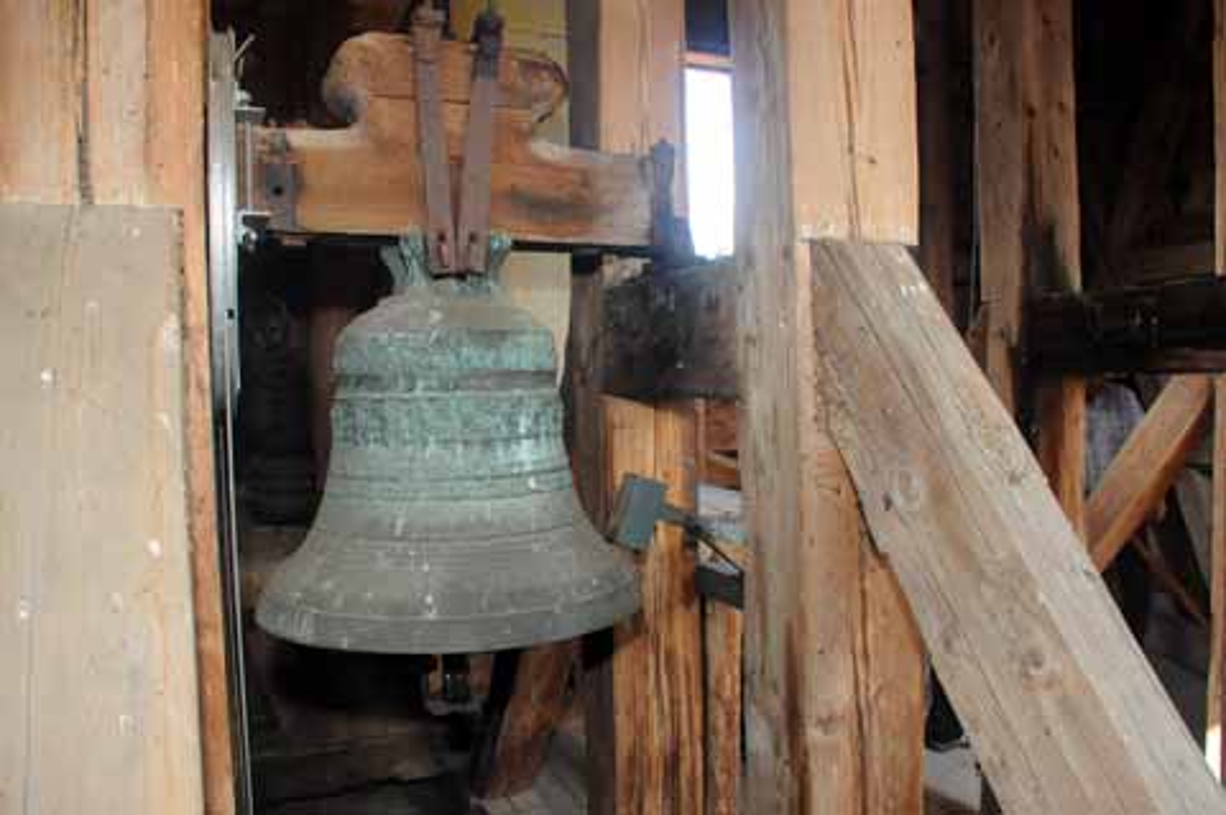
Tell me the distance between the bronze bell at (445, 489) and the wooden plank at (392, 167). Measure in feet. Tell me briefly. 2.3 ft or so.
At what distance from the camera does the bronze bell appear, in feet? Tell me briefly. About 9.4 ft.
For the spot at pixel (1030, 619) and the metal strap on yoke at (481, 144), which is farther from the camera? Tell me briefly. The metal strap on yoke at (481, 144) is the farther one.
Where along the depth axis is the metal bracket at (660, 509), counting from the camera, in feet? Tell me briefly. Maybe 11.1 ft.
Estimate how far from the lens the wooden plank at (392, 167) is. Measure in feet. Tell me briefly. Close to 10.1 ft.
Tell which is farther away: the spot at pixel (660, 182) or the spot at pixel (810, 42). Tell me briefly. I'd go with the spot at pixel (660, 182).
